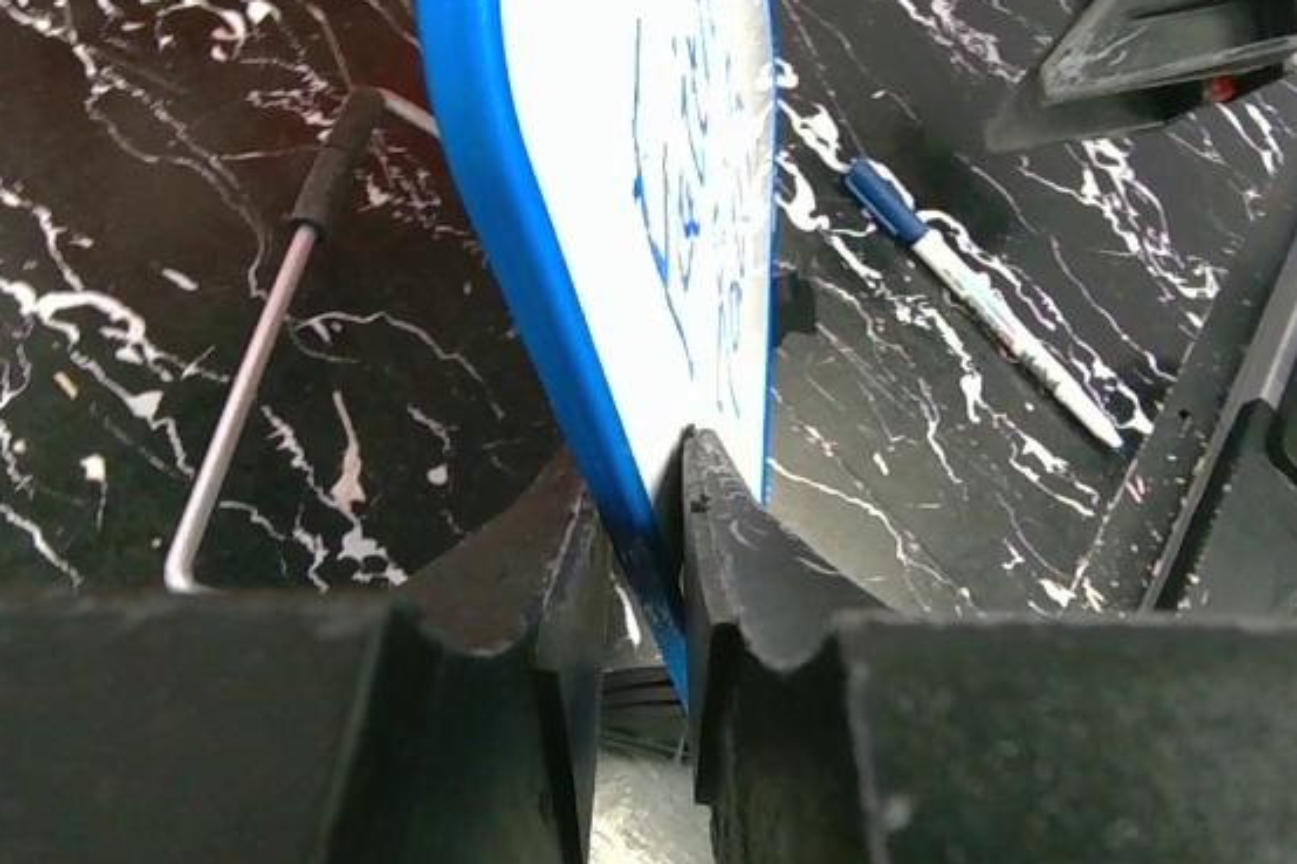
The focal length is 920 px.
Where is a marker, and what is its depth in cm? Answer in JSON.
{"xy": [872, 183], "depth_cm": 38.9}
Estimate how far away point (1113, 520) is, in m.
0.38
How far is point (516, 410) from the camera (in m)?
0.29
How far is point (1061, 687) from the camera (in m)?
0.03
